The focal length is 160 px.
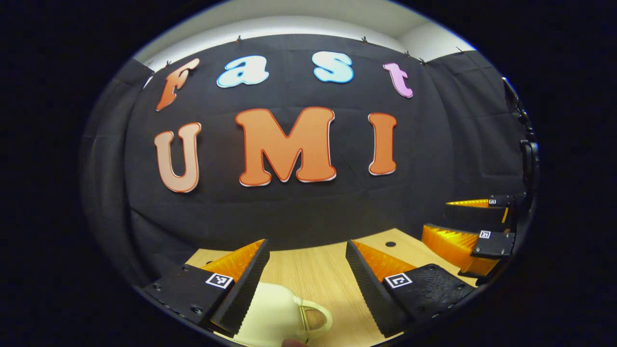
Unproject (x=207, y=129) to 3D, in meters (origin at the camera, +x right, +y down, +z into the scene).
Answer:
(-0.400, -0.205, 0.483)

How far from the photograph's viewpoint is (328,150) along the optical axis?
21.86 inches

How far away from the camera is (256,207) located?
0.572m

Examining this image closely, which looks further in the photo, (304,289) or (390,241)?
(390,241)

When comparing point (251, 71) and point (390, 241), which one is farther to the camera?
point (390, 241)

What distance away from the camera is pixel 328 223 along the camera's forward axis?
0.635 metres

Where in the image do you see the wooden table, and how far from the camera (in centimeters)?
[318,274], 46.6 centimeters

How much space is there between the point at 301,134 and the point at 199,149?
414 mm

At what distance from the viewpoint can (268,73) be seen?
48.4cm

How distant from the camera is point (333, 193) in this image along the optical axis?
0.596 meters

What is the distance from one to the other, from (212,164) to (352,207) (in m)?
0.608

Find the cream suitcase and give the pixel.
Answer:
[274, 313]

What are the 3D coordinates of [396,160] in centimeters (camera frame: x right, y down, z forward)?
(40.1, -7.8, 60.6)

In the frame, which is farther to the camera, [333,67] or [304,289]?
[333,67]

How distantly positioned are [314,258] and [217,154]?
2.080ft

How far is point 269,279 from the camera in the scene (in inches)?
17.32

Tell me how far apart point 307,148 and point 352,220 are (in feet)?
1.352

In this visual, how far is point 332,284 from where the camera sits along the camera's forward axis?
399 mm

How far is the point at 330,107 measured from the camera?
21.07 inches
